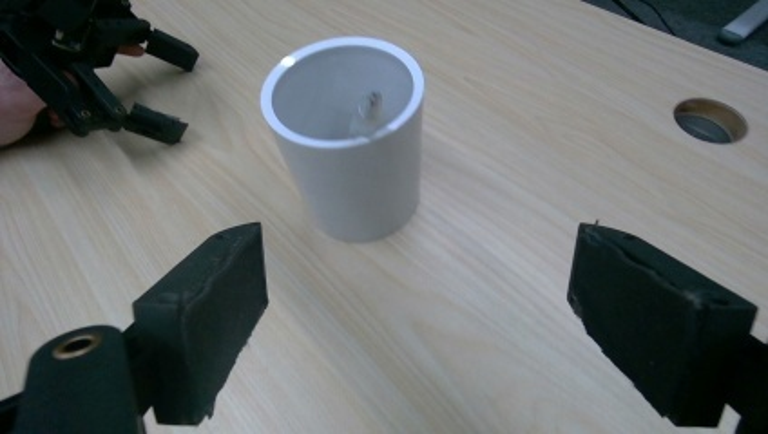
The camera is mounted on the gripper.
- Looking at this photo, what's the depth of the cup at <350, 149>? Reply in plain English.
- The distance from the camera to the cup at <350, 149> is 7.3 inches.
